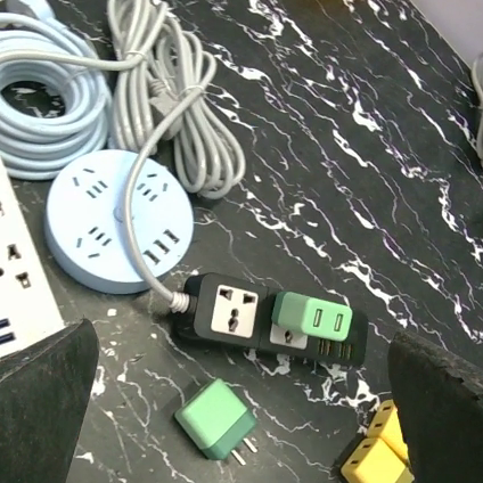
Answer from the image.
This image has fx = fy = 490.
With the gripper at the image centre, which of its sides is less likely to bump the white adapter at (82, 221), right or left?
right
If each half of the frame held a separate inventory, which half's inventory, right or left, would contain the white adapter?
left
